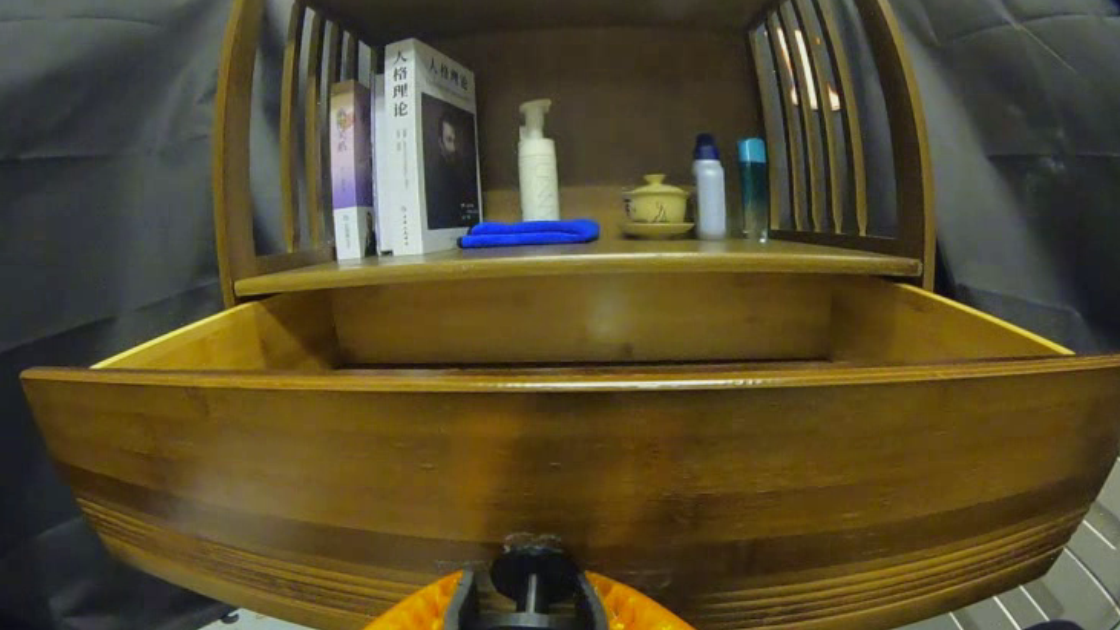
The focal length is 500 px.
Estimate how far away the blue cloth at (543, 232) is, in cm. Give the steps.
Real size ≈ 13.8 cm
Opposite edges: (466, 235), (597, 231)
Apparent size = √((597 − 466)² + (235 − 231)²) = 131 px
Distance = focal length × real size / apparent size = 500 × 13.8 / 131 = 52.7 cm
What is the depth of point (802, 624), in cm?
15.7
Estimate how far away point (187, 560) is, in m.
0.181
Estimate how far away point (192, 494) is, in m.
0.169
